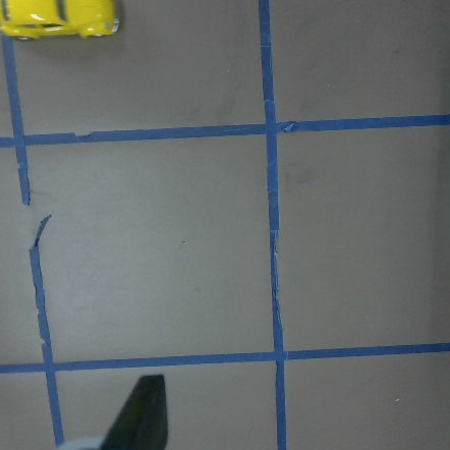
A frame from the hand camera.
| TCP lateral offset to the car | Left by 0.228 m |
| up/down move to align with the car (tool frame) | Up by 0.211 m |
